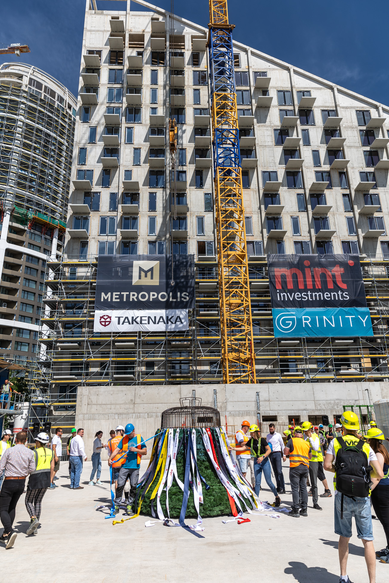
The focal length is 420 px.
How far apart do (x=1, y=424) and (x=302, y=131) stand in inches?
1578

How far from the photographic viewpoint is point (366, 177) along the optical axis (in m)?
45.2

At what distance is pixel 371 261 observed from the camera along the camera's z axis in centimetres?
4083

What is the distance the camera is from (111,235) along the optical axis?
41.1 metres

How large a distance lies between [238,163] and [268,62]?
53.0 ft

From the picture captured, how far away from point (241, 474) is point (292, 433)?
185 centimetres

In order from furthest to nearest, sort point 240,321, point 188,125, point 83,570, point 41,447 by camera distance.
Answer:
1. point 188,125
2. point 240,321
3. point 41,447
4. point 83,570

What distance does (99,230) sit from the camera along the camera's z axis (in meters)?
41.3

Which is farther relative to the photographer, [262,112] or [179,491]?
[262,112]

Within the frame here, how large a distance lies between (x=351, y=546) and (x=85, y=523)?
5.28m

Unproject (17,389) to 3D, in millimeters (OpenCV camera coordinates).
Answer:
(-24965, 13798, 59480)

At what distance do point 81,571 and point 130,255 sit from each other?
3274 centimetres

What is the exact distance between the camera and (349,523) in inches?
213

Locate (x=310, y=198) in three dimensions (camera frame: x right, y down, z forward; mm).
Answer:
(12133, -9739, 43905)

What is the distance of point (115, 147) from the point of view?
144 ft

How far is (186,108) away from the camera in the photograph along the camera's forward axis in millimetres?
45315

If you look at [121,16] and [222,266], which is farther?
[121,16]

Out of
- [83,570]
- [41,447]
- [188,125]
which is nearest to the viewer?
[83,570]

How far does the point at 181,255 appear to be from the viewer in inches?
1529

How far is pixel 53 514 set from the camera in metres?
10.0

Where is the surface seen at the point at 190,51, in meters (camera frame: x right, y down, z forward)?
(-0.48, -27.11, 47.36)

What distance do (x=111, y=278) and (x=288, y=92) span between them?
96.2 feet

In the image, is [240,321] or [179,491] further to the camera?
[240,321]
